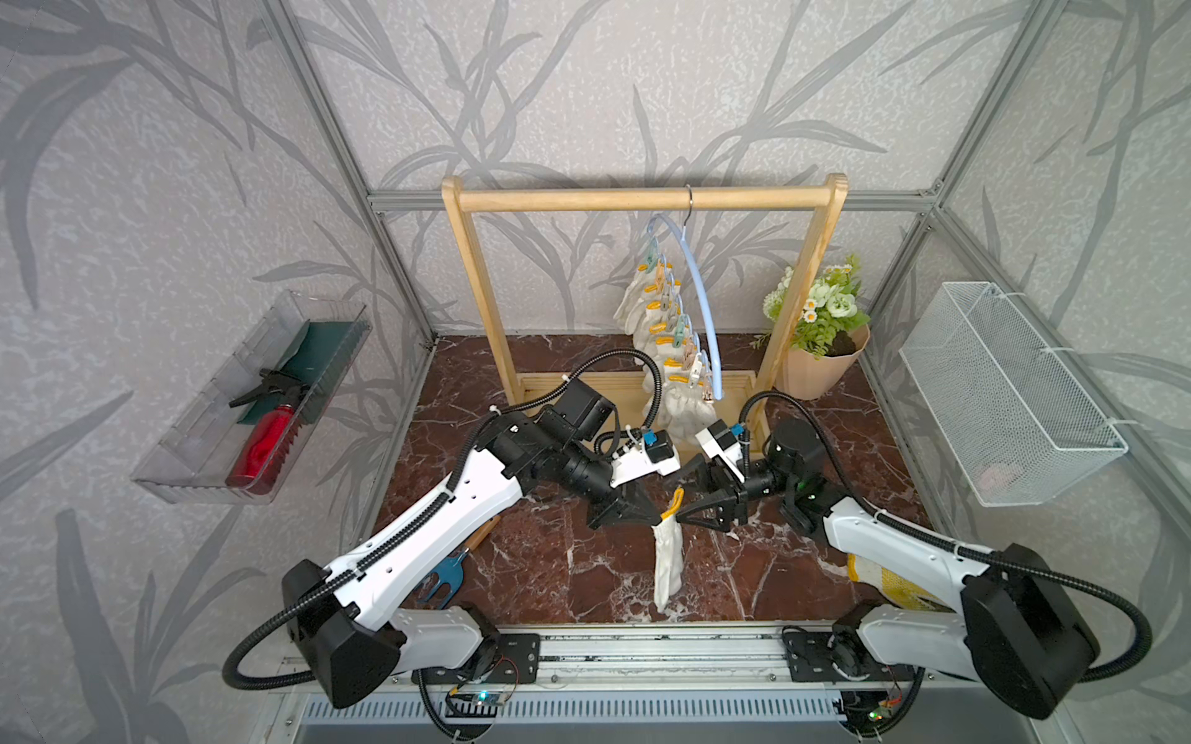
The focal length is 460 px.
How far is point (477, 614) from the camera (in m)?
0.674
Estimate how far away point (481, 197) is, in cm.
61.3
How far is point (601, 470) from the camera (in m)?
0.591
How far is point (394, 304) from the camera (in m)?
1.113
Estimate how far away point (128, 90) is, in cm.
52.0
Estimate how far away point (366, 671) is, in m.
0.417
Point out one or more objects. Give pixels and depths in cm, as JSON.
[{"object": "red spray bottle", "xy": [268, 439], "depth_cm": 60.5}, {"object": "green cloth in tray", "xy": [317, 353], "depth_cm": 76.7}, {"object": "potted white flower plant", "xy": [832, 330], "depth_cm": 85.8}]
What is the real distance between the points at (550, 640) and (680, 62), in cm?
101.9
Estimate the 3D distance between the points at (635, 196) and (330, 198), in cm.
64.0
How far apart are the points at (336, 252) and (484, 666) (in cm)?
79.1
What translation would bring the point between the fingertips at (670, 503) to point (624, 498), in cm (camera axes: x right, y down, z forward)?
-6.6, -3.6, -10.1
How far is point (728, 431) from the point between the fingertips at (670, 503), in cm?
14.2
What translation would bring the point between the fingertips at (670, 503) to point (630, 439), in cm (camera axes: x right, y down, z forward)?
-5.9, -10.7, -9.2
